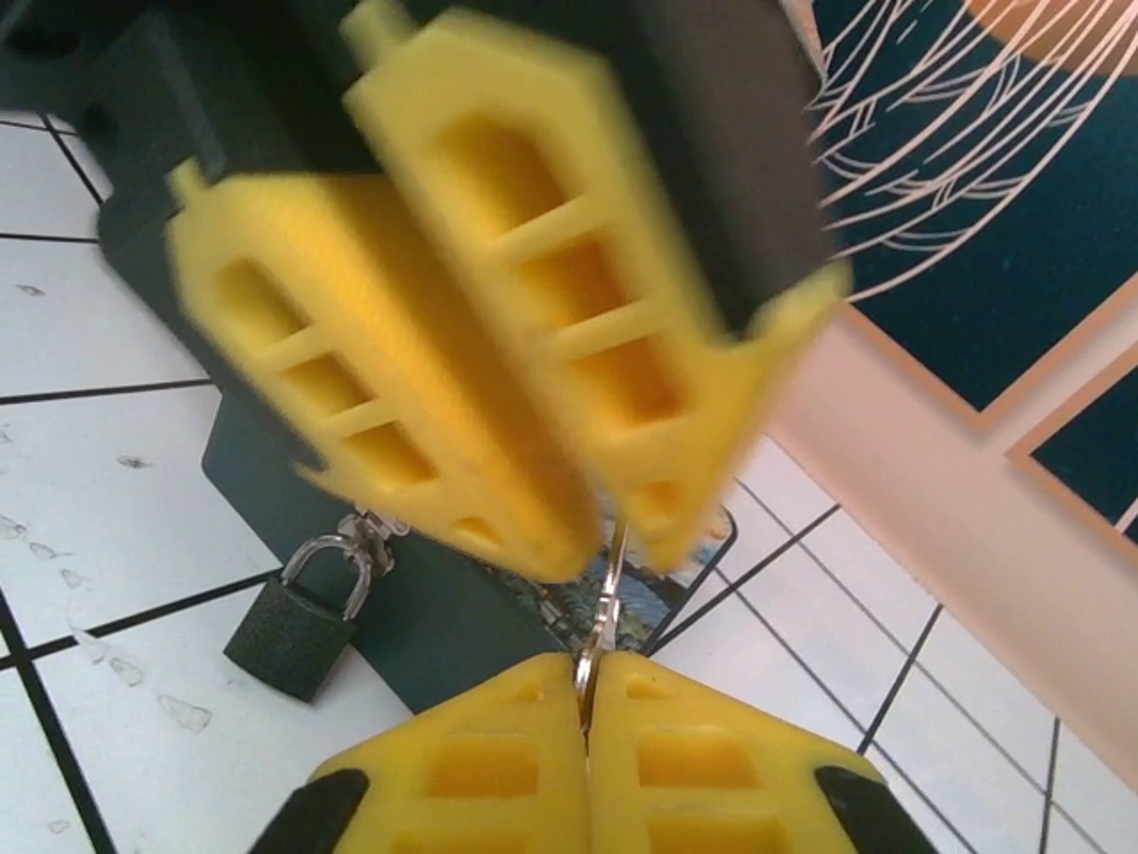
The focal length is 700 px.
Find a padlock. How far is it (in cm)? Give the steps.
Location: (290, 639)
Edges: (263, 682), (353, 539)
Apparent size = √((353 - 263)² + (682 - 539)²) = 169 px
Real size ≈ 5.0 cm
Distance = focal length · real size / apparent size = 700 · 5.0 / 169 = 20.7 cm
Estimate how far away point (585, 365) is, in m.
0.063
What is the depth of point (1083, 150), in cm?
45.8
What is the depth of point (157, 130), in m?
0.063
